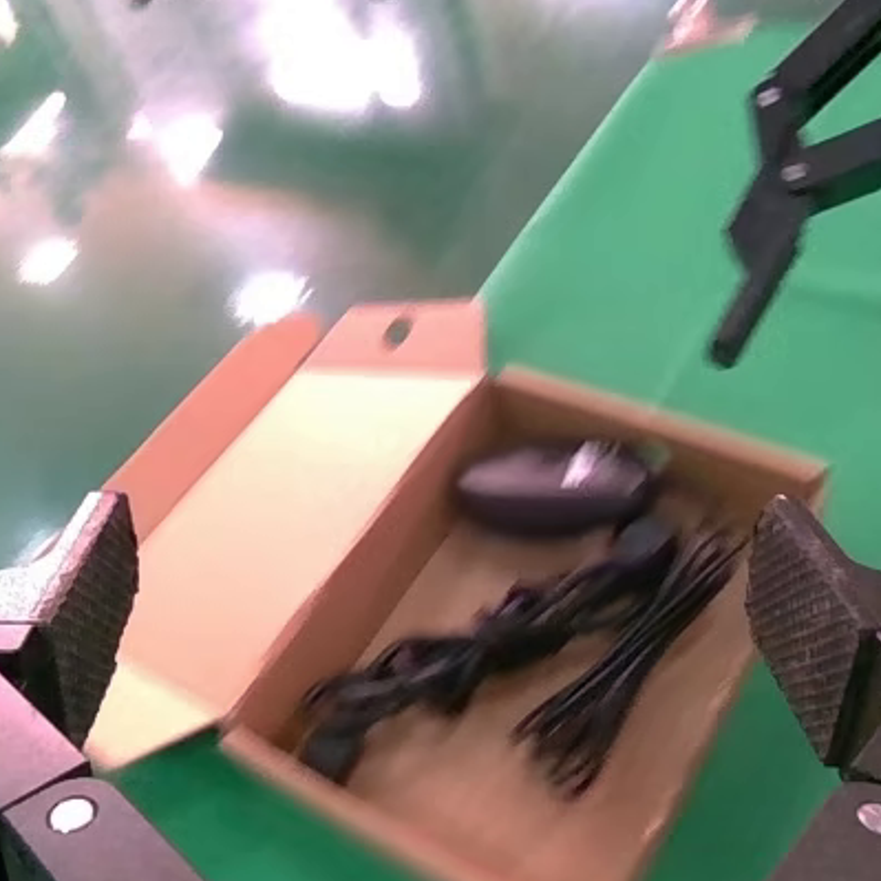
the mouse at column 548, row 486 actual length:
10.4 centimetres
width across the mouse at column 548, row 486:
4.9 centimetres
